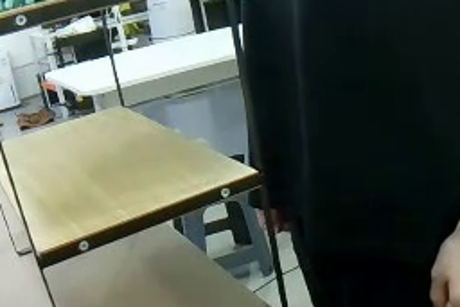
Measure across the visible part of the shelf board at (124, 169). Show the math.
Actual size ~ 19.1 cm
Edge pixels: (22, 205), (200, 143)
Size in pixels = sqrt((200 - 22)**2 + (205 - 143)**2) = 188 px
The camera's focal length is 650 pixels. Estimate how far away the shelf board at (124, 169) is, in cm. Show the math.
Depth = focal length * actual size / size in pixels = 650 * 19.1 / 188 = 66.0 cm
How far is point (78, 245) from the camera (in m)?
0.493
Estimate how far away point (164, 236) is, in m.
0.853
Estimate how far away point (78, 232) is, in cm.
50.5
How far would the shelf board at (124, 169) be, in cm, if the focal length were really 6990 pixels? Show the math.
Depth = focal length * actual size / size in pixels = 6990 * 19.1 / 188 = 710.2 cm
